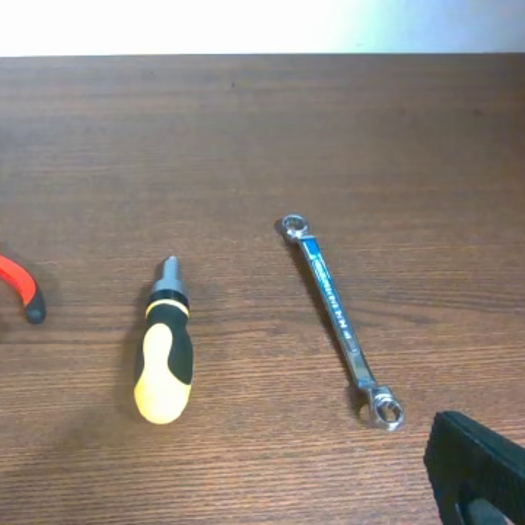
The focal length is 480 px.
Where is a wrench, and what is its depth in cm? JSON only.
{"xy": [382, 401], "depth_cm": 24.5}
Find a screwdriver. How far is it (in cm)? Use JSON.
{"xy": [165, 352], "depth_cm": 23.5}
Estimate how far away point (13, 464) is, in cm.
22.3
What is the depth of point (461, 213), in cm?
37.2
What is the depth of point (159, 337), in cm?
24.2
